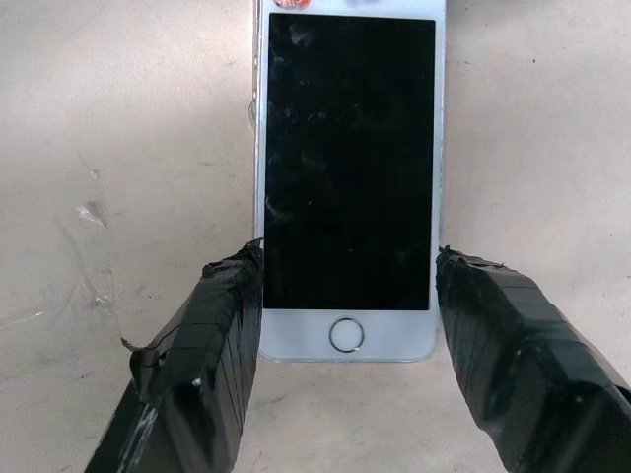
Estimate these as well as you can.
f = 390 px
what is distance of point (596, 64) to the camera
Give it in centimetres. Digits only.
12.7
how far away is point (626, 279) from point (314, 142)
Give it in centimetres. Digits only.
10.9
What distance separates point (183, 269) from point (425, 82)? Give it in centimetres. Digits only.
8.8
